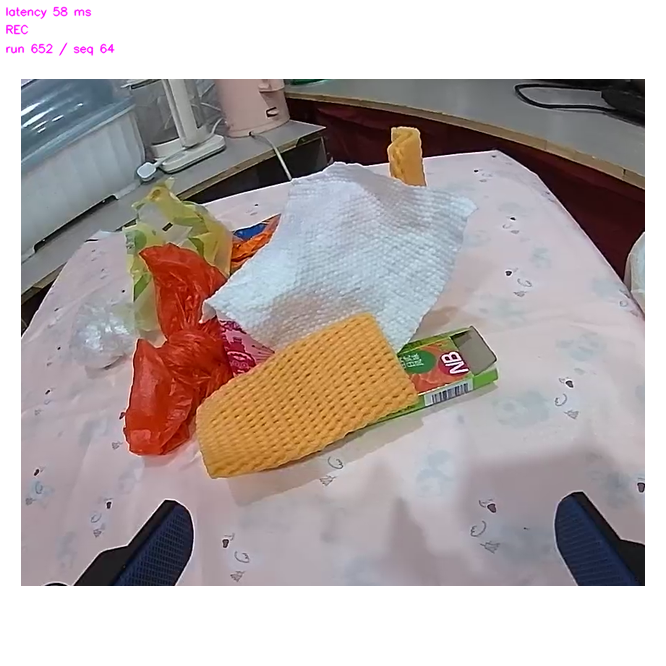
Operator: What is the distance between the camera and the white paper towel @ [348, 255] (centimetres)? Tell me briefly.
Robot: Roughly 29.4 cm from the viewpoint.
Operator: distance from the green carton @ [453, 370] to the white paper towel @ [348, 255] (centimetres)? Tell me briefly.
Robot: Looks like 10.2 cm.
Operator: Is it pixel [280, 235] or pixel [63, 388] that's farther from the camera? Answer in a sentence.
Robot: That's pixel [63, 388].
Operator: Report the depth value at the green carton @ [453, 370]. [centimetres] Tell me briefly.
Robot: 27.6 cm from the camera.
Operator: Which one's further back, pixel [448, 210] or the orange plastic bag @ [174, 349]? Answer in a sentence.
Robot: The orange plastic bag @ [174, 349] is the farther one.
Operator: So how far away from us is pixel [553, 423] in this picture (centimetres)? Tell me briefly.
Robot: 25.3 cm.
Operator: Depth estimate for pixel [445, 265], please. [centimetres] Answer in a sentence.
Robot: I'd estimate 28.2 cm.
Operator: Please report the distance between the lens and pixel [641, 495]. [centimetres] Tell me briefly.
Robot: Close to 20.1 cm.
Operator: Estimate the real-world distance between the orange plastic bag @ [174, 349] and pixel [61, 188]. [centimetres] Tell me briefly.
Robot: roughly 62.8 cm
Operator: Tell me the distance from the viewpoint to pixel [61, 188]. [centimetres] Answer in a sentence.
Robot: It's roughly 69.7 cm from the lens.
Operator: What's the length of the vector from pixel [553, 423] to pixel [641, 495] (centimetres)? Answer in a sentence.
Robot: It comes to 7.5 cm.
